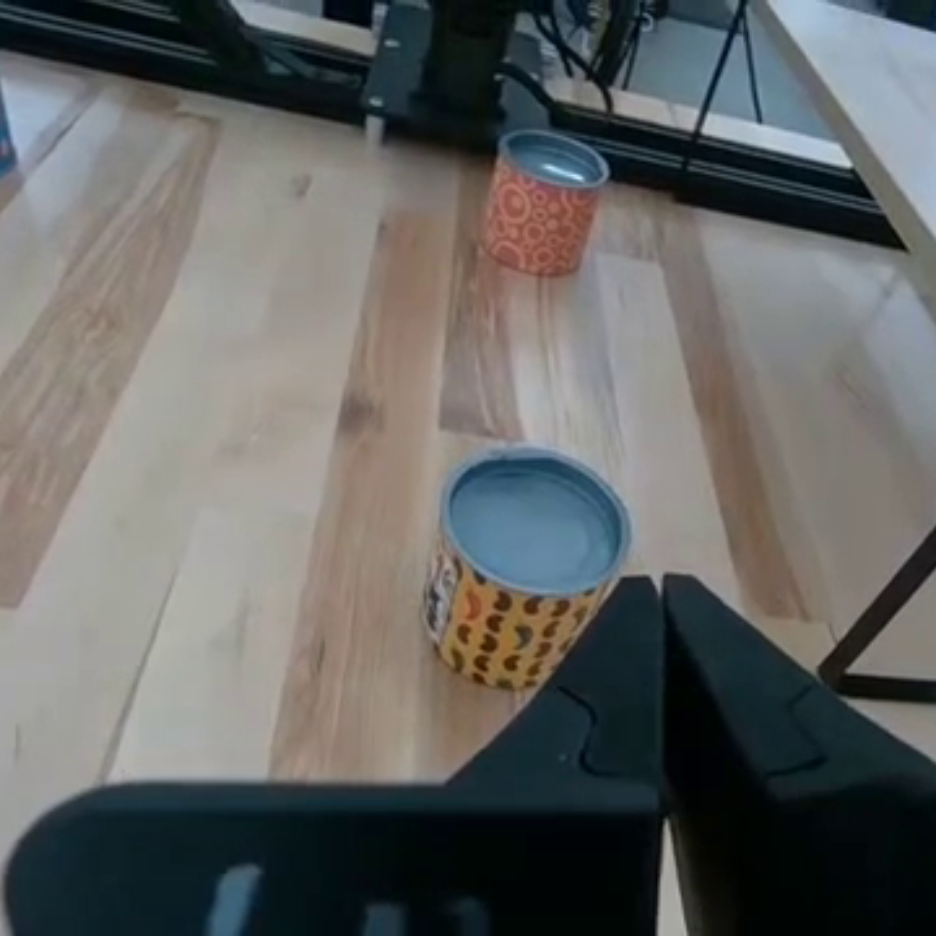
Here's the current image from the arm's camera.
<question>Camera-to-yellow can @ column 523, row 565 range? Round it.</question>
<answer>approx. 11 inches</answer>
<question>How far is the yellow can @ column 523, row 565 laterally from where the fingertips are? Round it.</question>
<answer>left by 1 inch</answer>
